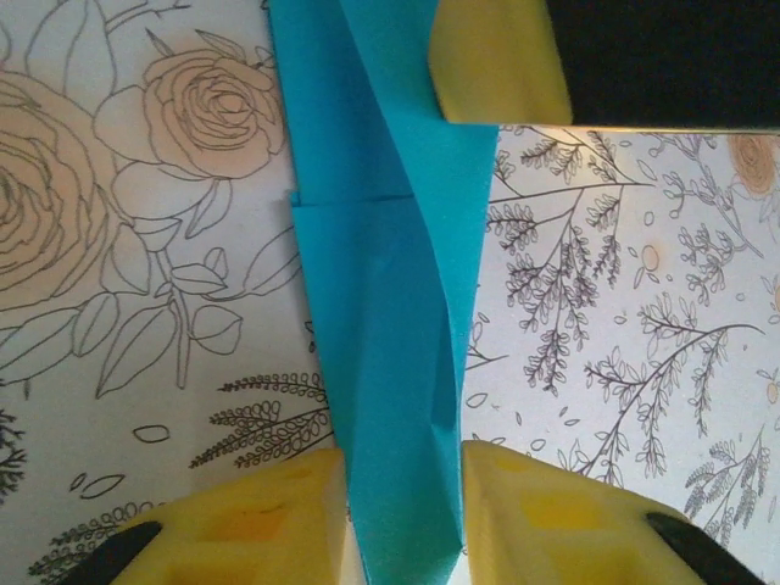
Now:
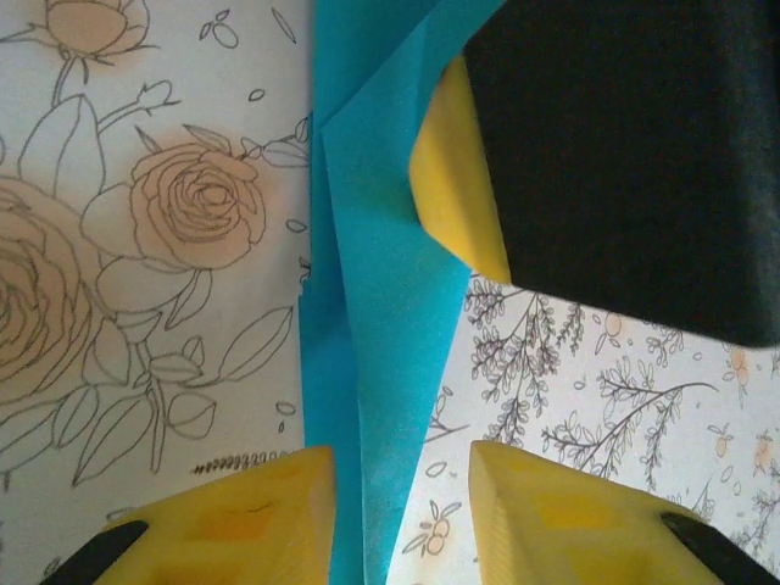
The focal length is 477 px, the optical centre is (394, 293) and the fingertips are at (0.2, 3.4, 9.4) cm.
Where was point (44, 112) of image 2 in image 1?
[50, 8]
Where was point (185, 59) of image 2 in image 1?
out of view
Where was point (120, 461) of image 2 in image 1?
[144, 374]
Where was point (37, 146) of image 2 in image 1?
[44, 42]
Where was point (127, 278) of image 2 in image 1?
[143, 183]
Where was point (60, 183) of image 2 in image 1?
[70, 82]
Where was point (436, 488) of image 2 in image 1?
[479, 418]
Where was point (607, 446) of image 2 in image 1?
[653, 386]
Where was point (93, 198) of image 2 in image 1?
[104, 99]
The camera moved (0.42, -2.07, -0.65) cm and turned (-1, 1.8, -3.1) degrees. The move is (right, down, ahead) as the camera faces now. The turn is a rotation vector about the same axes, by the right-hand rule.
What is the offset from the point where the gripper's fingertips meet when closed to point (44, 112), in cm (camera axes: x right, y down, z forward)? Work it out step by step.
In image 1: (50, 8)
Lens distortion: small
With the camera's turn undone = (50, 8) rotated by (1, -1.8, 3.1) degrees = (40, -30)
Parallax in y = -30 − 112 = -142 px
Pixels from centre = -30 − 293 = -323 px
Depth = (focal length × move down − pixels from centre × move ahead) ÷ parallax = (477 × (-2.07) − (-323) × (-0.65)) ÷ (-142) = (-987.39 − 209.95) ÷ (-142) = -1197.34 ÷ (-142) = 8.4 cm
Right of the camera = (x − centre x) × depth ÷ focal length = (44 − 394) × 8.4 ÷ 477 = -6.2 cm
Down from the camera = (y − centre y) × depth ÷ focal length = (112 − 293) × 8.4 ÷ 477 = -3.2 cm
From the fingertips = (right, down, depth) − fingertips = (-6.2, -3.2, 8.4) − (0.2, 3.4, 9.4) = (-6.4, -6.6, -1.0) cm
Would the fingertips close on that exact spot? no
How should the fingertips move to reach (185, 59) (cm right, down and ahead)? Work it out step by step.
In image 1: out of view, so can't triangulate
Estimated depth ≈ 9.7 cm
Right of the camera = (x − centre x) × depth ÷ focal length = (185 − 394) × 9.7 ÷ 477 = -4.3 cm
Down from the camera = (y − centre y) × depth ÷ focal length = (59 − 293) × 9.7 ÷ 477 = -4.8 cm
From the fingertips = (right, down, depth) − fingertips = (-4.3, -4.8, 9.7) − (0.2, 3.4, 9.4) = (-4.5, -8.2, 0.3) cm
Would the fingertips close on that exact spot? no
